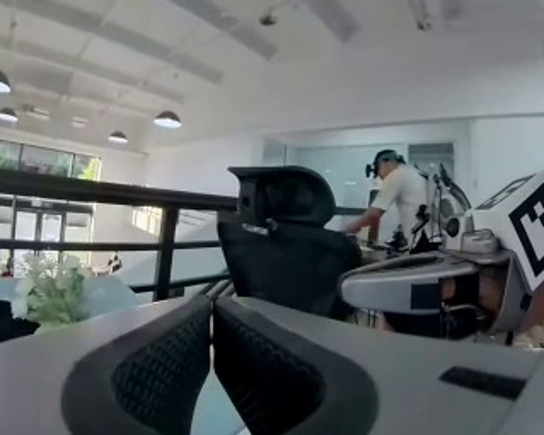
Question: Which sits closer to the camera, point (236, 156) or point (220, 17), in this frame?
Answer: Point (220, 17).

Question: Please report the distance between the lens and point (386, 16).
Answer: Approximately 2.87 m.

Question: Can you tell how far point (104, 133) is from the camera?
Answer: Approximately 5.33 m.

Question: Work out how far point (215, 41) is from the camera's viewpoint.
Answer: Approximately 3.67 m.

